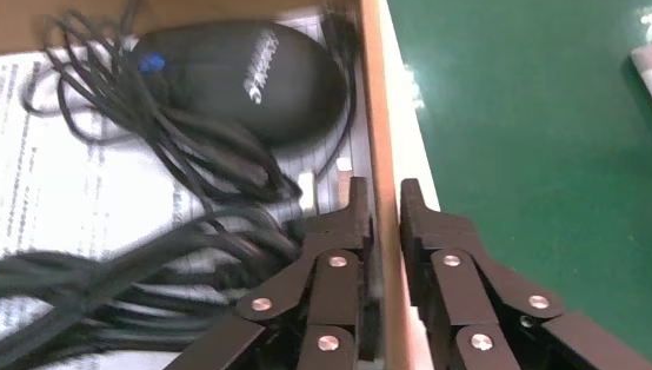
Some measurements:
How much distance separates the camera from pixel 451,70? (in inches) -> Estimated at 38.1 inches.
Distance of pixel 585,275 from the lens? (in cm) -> I'd estimate 83.4 centimeters.
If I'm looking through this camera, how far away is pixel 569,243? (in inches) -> 33.6 inches.
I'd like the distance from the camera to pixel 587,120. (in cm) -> About 91.0 centimeters from the camera.
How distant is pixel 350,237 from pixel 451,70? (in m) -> I'd say 0.904 meters.
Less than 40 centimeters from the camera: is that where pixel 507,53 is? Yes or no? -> No
